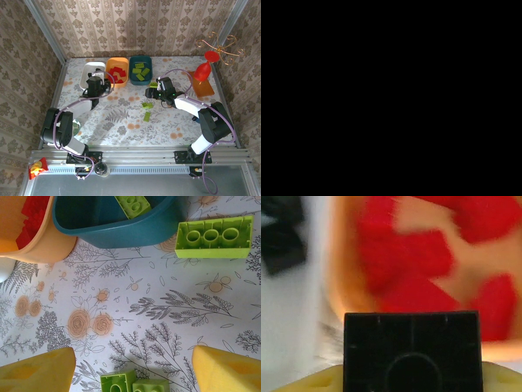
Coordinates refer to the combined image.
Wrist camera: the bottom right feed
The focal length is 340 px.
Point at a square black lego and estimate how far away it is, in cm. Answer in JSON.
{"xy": [412, 384], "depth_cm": 7.2}
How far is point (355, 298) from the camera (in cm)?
20.1
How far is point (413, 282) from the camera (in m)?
0.212
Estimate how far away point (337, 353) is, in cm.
21.6
